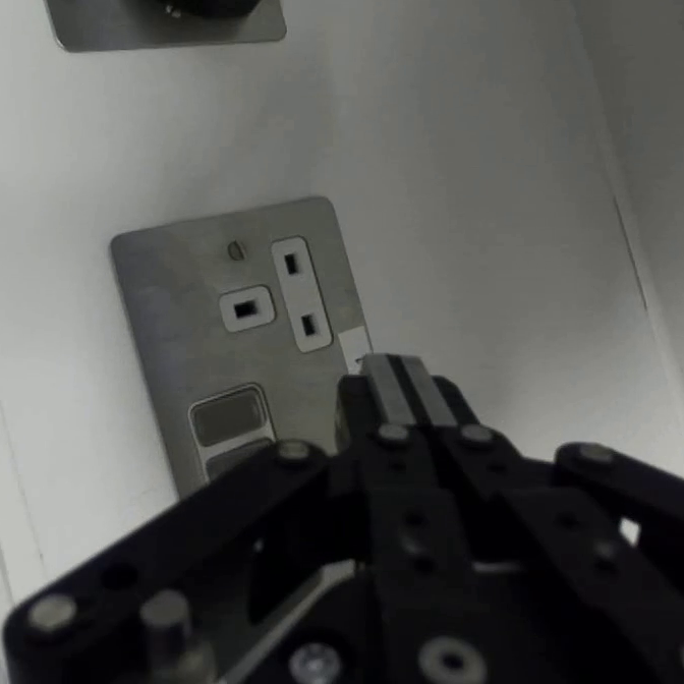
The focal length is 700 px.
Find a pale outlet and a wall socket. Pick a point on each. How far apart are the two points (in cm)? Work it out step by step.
Pale outlet: pixel (300, 294), depth ~ 24.4 cm
Wall socket: pixel (247, 348), depth ~ 23.2 cm
Difference in the image plane ~ 2.6 cm
Depth difference = 24.4 - 23.2 = 1.2 cm
Total distance = sqrt(difference in the image plane**2 + depth difference**2) = sqrt(2.6**2 + 1.2**2) = 2.9 cm
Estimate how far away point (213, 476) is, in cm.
22.0
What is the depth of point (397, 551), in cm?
8.8
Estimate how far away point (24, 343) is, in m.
0.201
